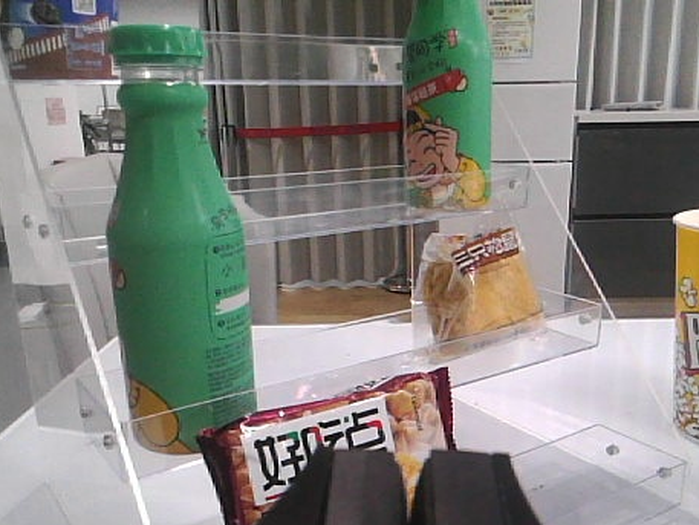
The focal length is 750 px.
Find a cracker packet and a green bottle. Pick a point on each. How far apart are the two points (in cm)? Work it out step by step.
Cracker packet: pixel (256, 455), depth ≈ 35.0 cm
Green bottle: pixel (175, 236), depth ≈ 35.0 cm
Offset across the image ≈ 10.8 cm
Depth offset = 35.0 − 35.0 = 0.0 cm
Straight-line distance = √(offset across the image² + depth offset²) = √(10.8² + 0.0²) = 10.8 cm
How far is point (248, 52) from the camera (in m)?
0.478
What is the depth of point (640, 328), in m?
0.911
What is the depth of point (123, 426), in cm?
37.3
